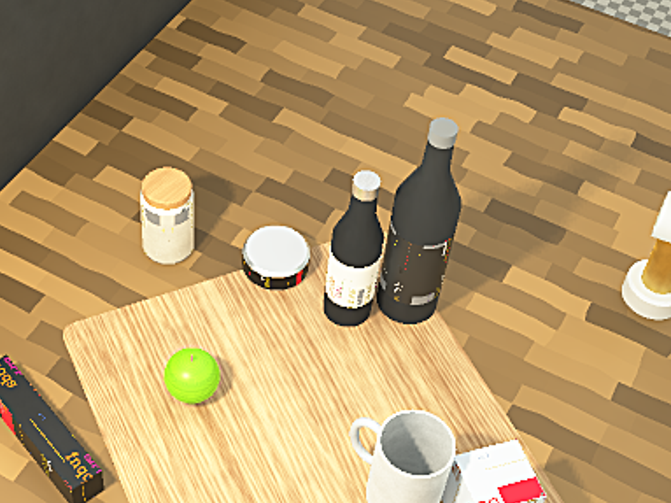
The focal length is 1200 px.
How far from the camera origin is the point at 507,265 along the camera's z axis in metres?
1.565

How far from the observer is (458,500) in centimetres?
128.9

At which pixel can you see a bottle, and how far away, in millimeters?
(354, 256), 1375 millimeters

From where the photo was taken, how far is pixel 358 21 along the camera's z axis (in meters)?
1.855

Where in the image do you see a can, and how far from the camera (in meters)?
(275, 258), 1.492 meters

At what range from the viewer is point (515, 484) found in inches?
49.62

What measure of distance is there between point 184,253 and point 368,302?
0.243 meters

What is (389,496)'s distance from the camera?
1.270 meters

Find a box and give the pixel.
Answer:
(41, 432)

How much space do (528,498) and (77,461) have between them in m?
0.474

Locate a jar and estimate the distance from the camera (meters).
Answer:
(167,216), 1.439 meters

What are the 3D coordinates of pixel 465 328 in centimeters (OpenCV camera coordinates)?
(15.9, 9.5, 149.4)

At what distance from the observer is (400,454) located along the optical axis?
1.343 m

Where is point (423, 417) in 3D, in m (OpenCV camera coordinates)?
(0.092, 0.176, 1.283)

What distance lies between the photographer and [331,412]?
139.7cm

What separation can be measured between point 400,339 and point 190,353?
26.9 cm

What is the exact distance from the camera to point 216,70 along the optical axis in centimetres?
175.7

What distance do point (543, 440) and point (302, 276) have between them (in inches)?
13.84
